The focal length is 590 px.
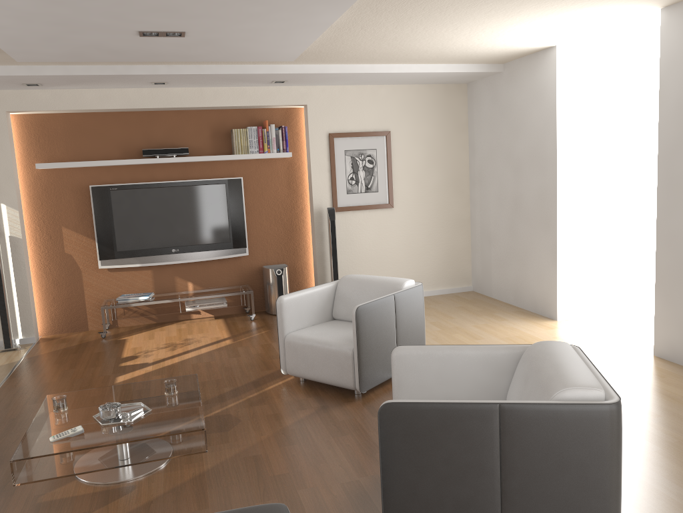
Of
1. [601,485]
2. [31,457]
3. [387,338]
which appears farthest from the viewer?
[387,338]

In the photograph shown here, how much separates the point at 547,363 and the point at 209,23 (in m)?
2.80

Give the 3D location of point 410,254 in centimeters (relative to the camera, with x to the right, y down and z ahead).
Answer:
(83, -2, 711)

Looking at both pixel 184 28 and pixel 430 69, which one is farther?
pixel 430 69

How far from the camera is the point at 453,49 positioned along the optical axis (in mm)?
5332

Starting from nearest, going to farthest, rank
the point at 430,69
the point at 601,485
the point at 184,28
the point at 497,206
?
the point at 601,485 → the point at 184,28 → the point at 430,69 → the point at 497,206

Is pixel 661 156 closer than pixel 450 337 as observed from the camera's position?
Yes

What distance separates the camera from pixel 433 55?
5568mm

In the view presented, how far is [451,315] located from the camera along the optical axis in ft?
20.4

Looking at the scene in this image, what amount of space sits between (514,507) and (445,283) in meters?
5.09

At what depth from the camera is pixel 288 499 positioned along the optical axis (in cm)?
286

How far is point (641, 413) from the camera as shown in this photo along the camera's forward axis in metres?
3.61

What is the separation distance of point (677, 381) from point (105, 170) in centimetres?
559

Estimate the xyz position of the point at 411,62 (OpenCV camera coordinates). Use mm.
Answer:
(694, -1929, 5887)

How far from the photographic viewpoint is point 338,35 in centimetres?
456

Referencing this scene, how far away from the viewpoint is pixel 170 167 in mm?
6455

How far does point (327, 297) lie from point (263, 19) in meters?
2.16

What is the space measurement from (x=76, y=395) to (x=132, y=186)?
10.5 ft

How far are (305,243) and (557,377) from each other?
485 cm

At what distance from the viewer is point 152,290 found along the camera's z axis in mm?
6560

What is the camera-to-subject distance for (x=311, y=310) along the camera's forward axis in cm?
464

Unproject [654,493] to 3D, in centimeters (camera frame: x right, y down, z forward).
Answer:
(145, 110, 274)

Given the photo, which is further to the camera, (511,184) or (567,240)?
(511,184)
